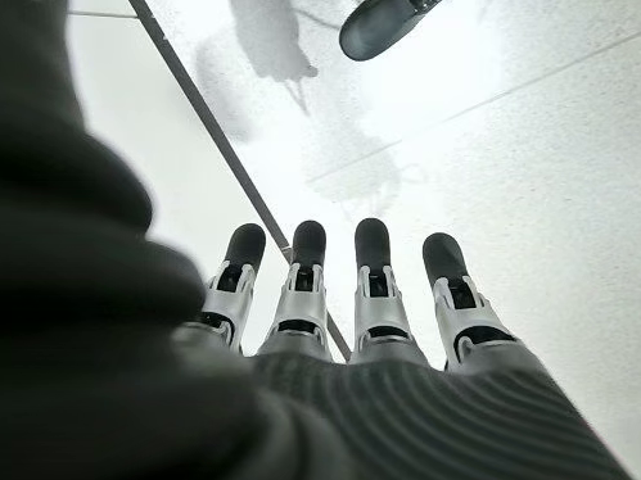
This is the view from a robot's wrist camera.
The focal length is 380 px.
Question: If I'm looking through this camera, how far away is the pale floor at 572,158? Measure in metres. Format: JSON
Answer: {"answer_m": 0.577}

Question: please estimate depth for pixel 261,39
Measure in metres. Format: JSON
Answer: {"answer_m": 0.532}

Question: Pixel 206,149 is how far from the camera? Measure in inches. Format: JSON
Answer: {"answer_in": 20.2}

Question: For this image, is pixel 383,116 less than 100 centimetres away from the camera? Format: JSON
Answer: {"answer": true}

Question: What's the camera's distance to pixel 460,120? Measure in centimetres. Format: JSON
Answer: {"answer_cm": 56.2}

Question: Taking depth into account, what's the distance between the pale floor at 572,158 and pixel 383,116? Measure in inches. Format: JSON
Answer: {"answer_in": 11.3}

